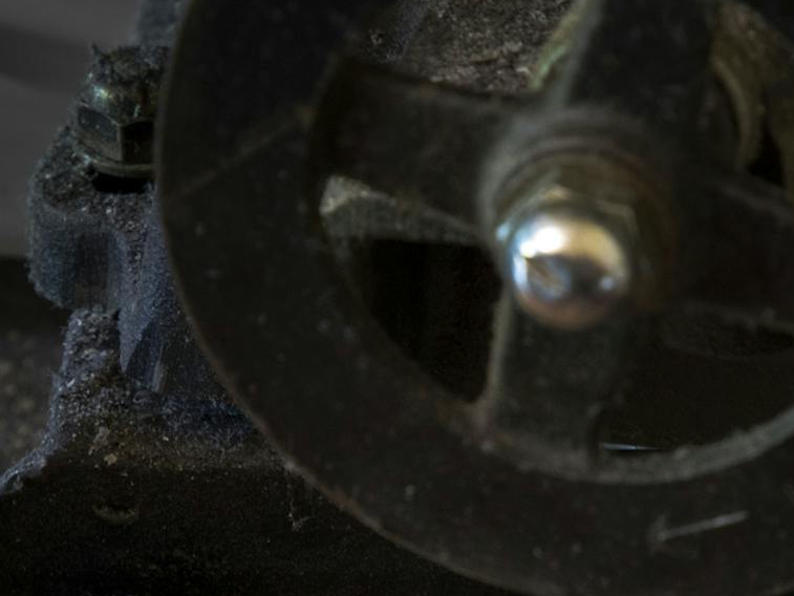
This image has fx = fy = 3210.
> Could you check if point (692, 334) is closer to the camera than 100 centimetres? Yes or no?
yes
> Could you estimate how far point (243, 375) is from the camera? Round it. Say it as you would aloud.
thirty-eight centimetres
> distance from camera to the wheel spoke at (772, 262)? Round it. Say it as you would aloud.
thirty-six centimetres
> In this photo, does point (496, 499) lie less than 20 centimetres from the point the shot was taken from? Yes or no?
no
> Please tell me the depth of point (788, 559) as seen from the camera. Round it. Say it as you would aloud.
thirty-eight centimetres
> What's the depth to the central chrome bolt? Round it. Say it as you would aloud.
thirty-five centimetres
